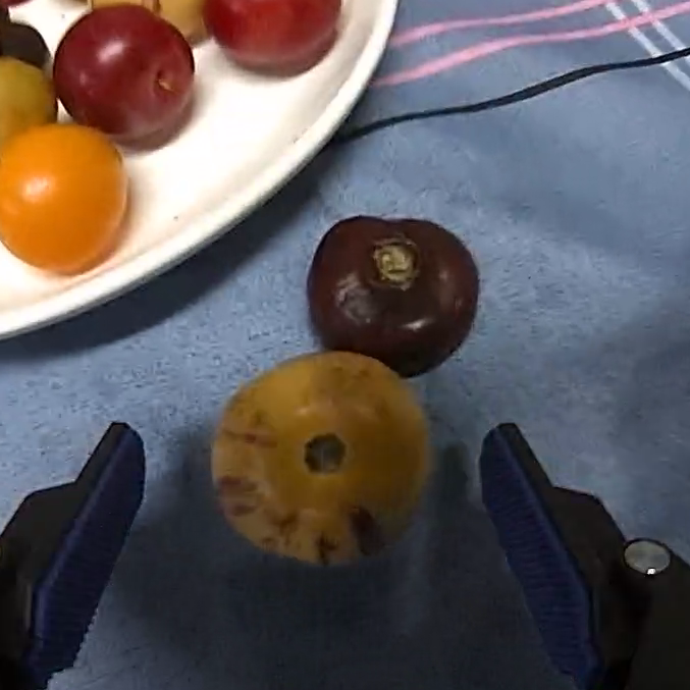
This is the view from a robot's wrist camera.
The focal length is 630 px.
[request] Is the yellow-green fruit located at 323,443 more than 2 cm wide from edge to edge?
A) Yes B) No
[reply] A)
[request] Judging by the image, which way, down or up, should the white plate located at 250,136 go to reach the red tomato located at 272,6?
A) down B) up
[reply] B)
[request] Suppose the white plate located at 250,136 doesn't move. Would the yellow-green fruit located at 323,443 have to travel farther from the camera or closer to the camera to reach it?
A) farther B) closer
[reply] A)
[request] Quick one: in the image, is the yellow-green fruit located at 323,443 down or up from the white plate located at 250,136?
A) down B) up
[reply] A)
